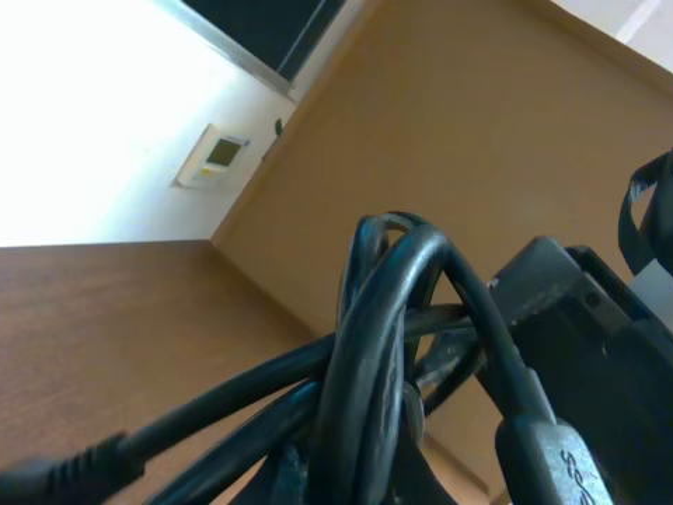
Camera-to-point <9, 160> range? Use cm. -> 54.3 cm.
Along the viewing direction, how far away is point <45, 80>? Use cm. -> 51.4 cm.
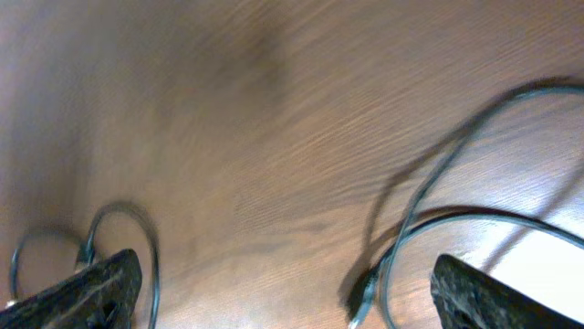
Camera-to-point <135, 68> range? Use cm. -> 27.8 cm.
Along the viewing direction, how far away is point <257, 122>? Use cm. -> 25.1 cm.
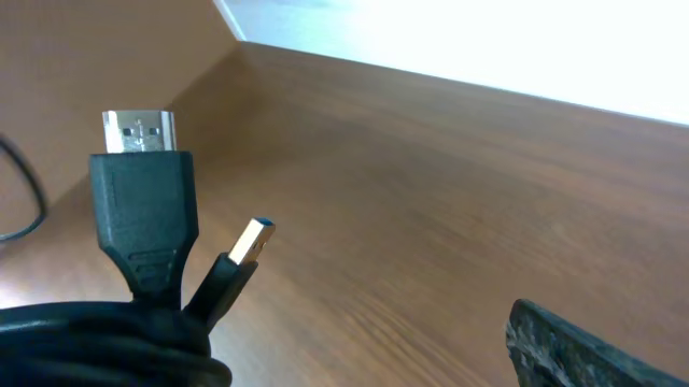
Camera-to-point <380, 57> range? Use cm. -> 68.3 cm.
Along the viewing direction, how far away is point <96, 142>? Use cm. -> 82.9 cm.
